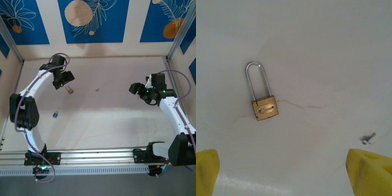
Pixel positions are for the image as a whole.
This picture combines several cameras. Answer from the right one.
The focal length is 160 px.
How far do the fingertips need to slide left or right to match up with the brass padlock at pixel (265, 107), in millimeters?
21 millimeters to the left.
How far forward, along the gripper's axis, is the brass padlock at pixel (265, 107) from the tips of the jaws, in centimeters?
Around 10.6 centimeters.
